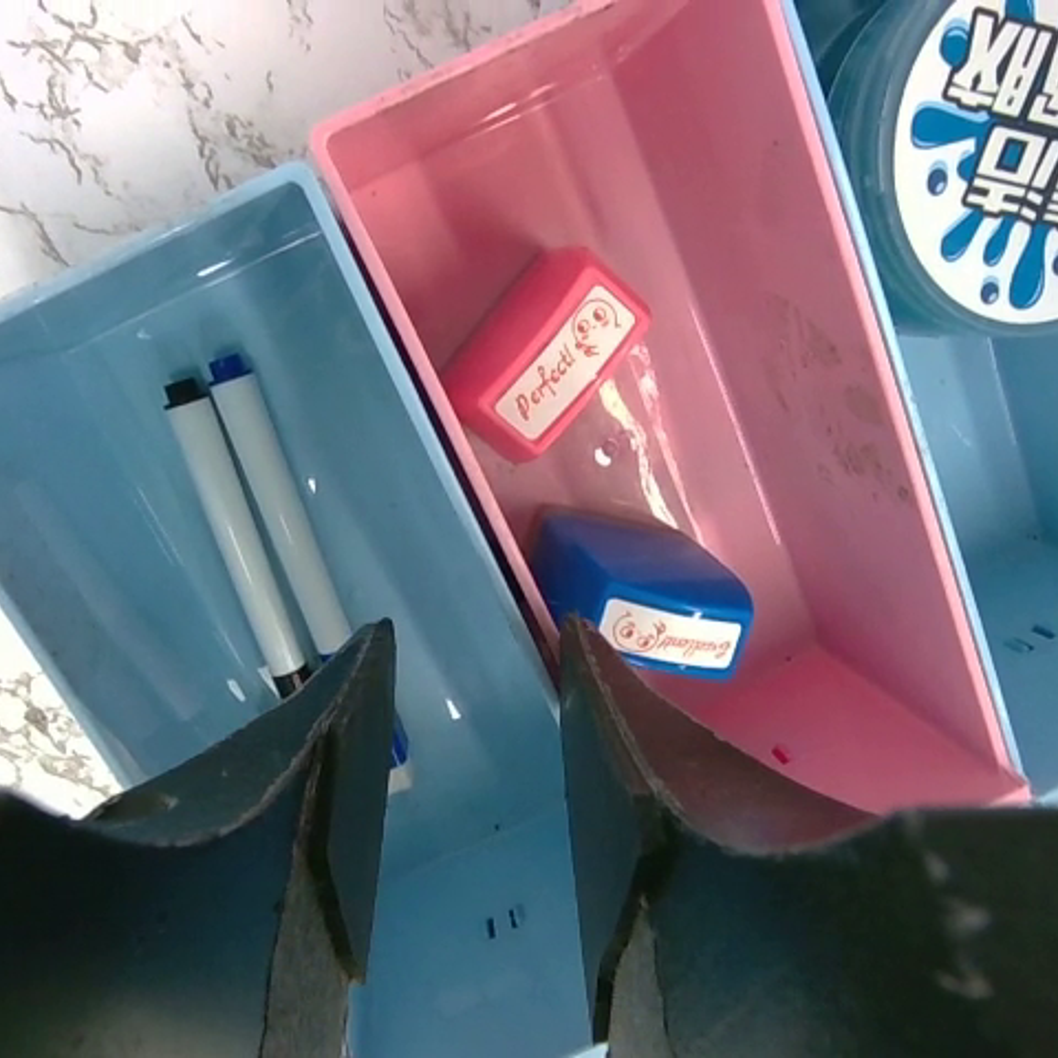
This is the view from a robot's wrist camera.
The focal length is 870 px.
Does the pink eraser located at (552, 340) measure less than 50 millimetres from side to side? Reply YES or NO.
YES.
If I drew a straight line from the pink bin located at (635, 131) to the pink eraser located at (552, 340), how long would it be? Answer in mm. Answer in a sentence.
The direct distance between the pink bin located at (635, 131) and the pink eraser located at (552, 340) works out to 74 millimetres.
